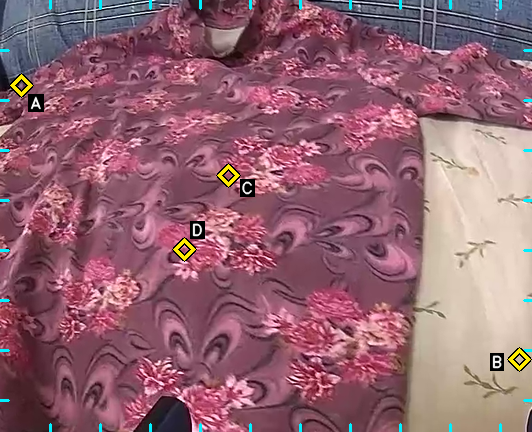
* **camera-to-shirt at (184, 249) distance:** 241 millimetres
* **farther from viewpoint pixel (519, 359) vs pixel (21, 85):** pixel (21, 85)
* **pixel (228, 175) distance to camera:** 275 millimetres
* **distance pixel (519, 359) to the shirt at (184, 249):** 188 millimetres
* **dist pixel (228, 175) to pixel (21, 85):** 508 millimetres
